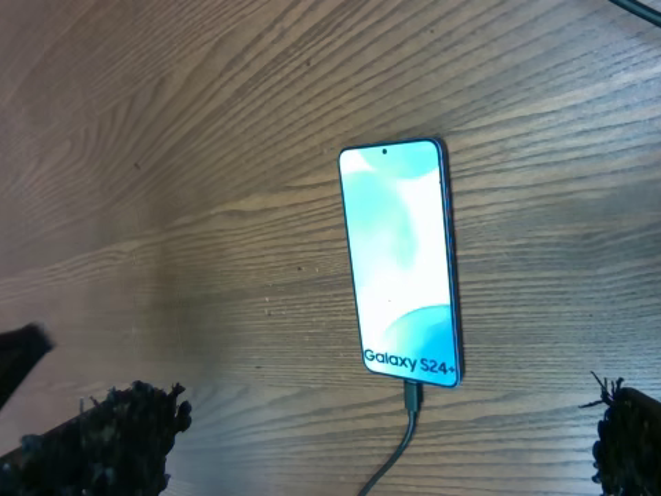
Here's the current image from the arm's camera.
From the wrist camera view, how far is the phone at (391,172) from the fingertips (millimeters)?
198 mm
